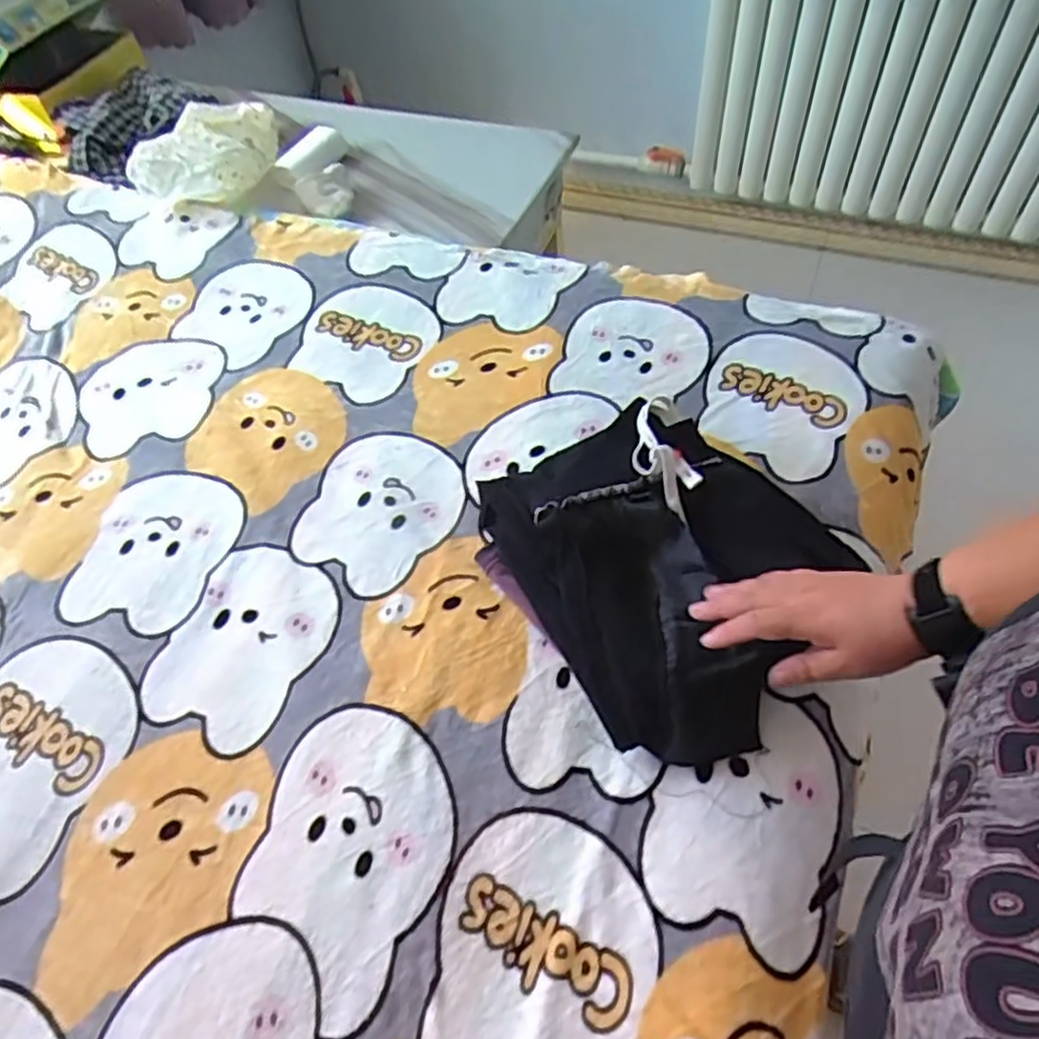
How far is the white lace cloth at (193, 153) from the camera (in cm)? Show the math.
Edges: (130, 154), (278, 153)
Physical size ≈ 25.7 cm
Size in the image = √((278 - 130)² + (154 - 153)²) = 148 px
Focal length ≈ 730 px
Distance from the camera = focal length · physical size / size in the image = 730 · 25.7 / 148 = 126.8 cm
